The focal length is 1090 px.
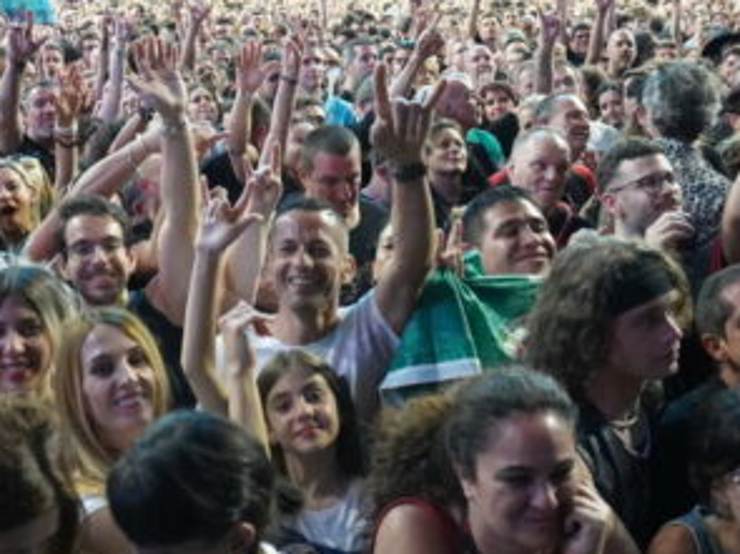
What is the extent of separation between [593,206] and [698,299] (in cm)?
199

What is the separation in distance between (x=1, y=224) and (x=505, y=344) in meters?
2.55

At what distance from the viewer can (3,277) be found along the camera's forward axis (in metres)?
3.07

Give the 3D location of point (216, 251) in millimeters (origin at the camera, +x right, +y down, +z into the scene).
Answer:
(-436, -72, 3077)

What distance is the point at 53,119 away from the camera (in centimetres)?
629

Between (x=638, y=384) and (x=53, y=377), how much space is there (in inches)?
59.3

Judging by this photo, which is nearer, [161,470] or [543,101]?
[161,470]

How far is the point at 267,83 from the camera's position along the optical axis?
7781 millimetres

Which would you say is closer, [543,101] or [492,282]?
[492,282]

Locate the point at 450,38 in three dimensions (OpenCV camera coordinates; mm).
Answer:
(983, -2977, 13754)

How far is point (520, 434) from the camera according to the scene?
209 cm

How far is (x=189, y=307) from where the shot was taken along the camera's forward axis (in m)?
3.10

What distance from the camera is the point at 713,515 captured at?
242 centimetres

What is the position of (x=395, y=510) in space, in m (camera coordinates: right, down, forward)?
(0.05, 0.46, 2.21)

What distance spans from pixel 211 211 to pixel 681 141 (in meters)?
2.32

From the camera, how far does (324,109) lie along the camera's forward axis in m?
7.44

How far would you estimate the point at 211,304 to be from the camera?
3.08 m

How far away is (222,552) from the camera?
1967 millimetres

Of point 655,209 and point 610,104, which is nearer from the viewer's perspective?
point 655,209

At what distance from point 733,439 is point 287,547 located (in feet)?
3.47

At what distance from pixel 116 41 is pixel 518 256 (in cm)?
469

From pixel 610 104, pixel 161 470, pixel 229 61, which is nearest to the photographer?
pixel 161 470

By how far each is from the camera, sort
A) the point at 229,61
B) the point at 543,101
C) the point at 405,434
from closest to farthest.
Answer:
the point at 405,434
the point at 543,101
the point at 229,61
